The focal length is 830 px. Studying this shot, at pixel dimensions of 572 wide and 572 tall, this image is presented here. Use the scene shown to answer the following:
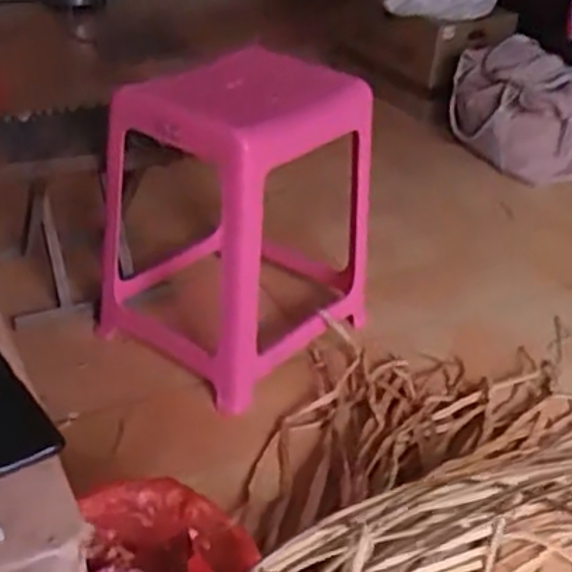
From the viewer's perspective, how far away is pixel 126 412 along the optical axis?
4.224 ft

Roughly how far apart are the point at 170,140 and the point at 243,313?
11.27 inches

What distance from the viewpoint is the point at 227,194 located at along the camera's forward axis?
3.961ft

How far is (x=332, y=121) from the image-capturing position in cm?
122.6

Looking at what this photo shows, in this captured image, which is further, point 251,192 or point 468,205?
point 468,205

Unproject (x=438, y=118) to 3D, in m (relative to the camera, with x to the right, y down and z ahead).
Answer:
(0.386, -0.426, 2.156)

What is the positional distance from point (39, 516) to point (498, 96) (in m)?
1.708

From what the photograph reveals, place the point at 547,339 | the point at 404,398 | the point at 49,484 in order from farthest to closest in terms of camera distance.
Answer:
1. the point at 547,339
2. the point at 404,398
3. the point at 49,484

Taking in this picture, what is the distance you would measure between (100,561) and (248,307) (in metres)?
0.503

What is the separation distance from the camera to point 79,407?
1.279 m

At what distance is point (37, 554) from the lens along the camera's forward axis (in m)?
0.545

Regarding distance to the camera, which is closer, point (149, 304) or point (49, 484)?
point (49, 484)

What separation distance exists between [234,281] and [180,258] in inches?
12.46

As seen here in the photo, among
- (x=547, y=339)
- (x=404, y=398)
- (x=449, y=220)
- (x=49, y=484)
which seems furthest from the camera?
(x=449, y=220)

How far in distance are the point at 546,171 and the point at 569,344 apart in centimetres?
66.1

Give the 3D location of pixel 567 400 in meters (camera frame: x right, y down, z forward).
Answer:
(0.456, 0.188, 1.362)

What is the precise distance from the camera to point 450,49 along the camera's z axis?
2247 mm

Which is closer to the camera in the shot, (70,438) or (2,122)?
(70,438)

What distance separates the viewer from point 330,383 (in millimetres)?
1368

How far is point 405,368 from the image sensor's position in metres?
1.397

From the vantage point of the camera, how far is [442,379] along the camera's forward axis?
1386 millimetres

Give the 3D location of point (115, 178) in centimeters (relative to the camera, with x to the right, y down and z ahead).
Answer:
(-27.3, -17.0, 131.5)

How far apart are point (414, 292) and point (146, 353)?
0.541m
